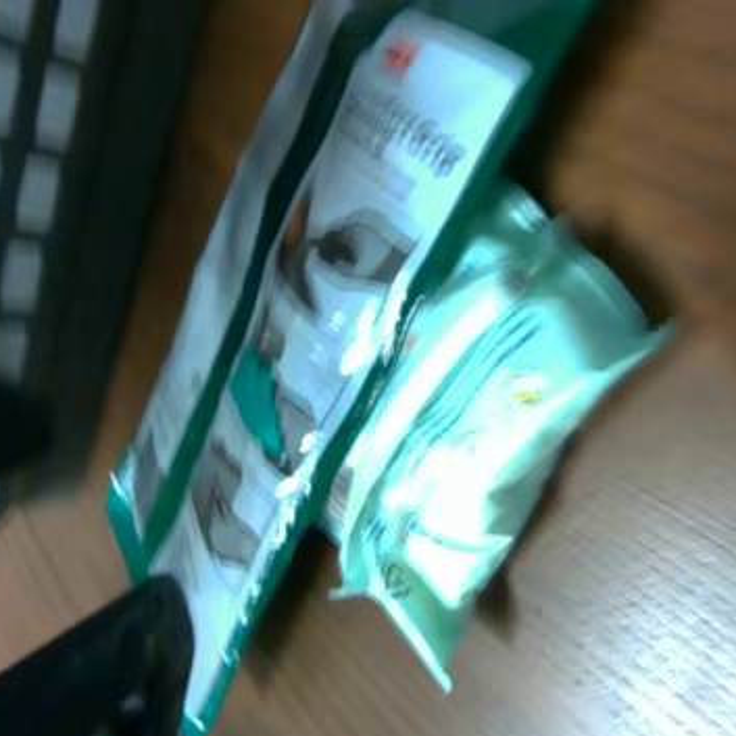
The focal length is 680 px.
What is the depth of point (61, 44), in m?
0.262
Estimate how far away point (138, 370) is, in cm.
32.6
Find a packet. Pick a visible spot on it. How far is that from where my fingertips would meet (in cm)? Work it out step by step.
Where the fingertips would meet: pixel (467, 621), depth ≈ 9.5 cm
Packet: pixel (532, 332), depth ≈ 15.7 cm
Ahead = object depth - fingertip depth = 15.7 - 9.5 = 6.2 cm
Right of the fingertips ≈ 1.5 cm
Down from the fingertips ≈ -4.4 cm
Total distance = sqrt(ahead^2 + right^2 + down^2) = sqrt(6.2^2 + 1.5^2 + (-4.4)^2) = 7.7 cm
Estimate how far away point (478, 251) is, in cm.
17.6
